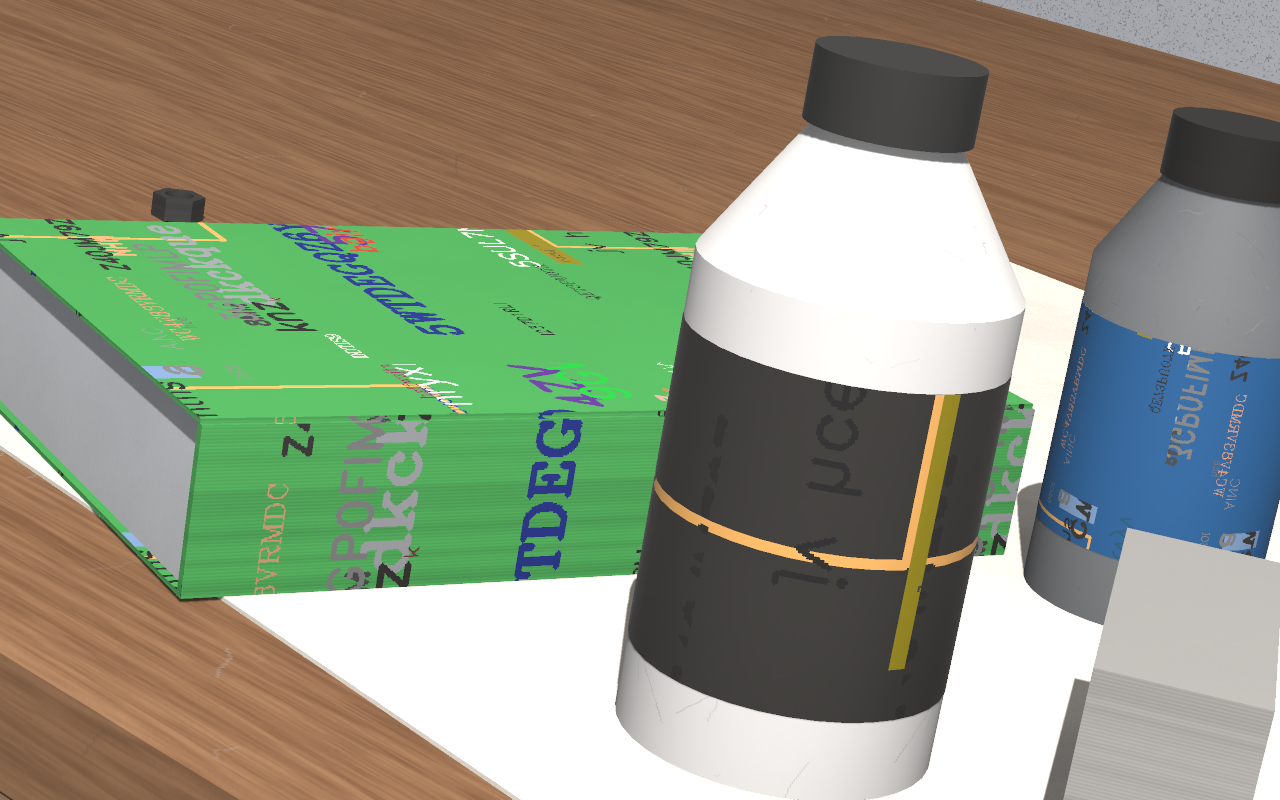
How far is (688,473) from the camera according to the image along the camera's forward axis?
48.3 cm

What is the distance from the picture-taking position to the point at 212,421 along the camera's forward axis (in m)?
0.520

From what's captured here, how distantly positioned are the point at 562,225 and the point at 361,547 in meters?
0.338

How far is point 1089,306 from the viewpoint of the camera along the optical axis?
597 millimetres

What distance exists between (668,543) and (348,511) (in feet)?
0.261

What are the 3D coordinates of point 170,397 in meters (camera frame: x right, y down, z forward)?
(-0.088, 0.000, 0.530)

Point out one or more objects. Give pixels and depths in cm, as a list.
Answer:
- nut [177,205]: 79.4 cm
- book [360,397]: 54.6 cm

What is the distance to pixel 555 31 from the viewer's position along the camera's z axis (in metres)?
1.213

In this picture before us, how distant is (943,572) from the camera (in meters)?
0.484

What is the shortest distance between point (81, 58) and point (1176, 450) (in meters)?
0.528

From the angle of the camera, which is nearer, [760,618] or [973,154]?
[760,618]

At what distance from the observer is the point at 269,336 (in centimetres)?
57.6

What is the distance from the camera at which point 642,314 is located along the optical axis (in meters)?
0.641

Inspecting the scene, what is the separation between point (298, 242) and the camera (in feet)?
2.140

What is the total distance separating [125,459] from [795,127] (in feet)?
1.878

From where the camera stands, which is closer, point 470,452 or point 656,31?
point 470,452

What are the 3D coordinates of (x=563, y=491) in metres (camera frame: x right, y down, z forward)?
(-0.015, 0.018, 0.564)

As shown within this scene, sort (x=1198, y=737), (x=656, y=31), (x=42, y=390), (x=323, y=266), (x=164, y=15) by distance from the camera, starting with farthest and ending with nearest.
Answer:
(x=656, y=31)
(x=164, y=15)
(x=323, y=266)
(x=42, y=390)
(x=1198, y=737)
